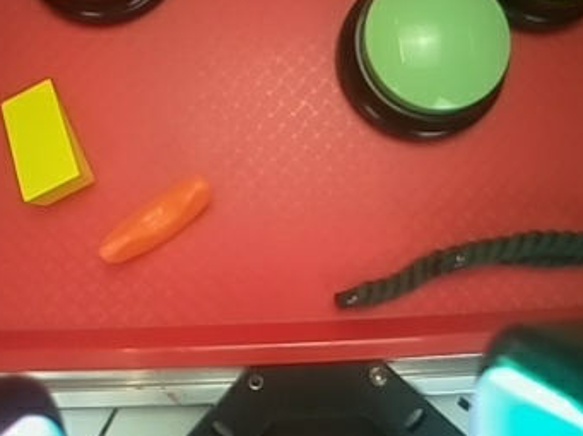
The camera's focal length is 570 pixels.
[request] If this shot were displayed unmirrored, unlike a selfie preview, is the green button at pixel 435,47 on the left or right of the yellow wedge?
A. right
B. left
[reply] A.
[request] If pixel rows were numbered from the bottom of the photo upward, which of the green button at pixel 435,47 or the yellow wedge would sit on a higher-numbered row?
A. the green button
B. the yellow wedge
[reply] A.
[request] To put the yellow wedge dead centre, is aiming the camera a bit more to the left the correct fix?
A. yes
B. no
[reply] A.
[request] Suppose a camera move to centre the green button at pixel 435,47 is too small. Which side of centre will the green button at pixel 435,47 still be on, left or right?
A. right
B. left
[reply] A.
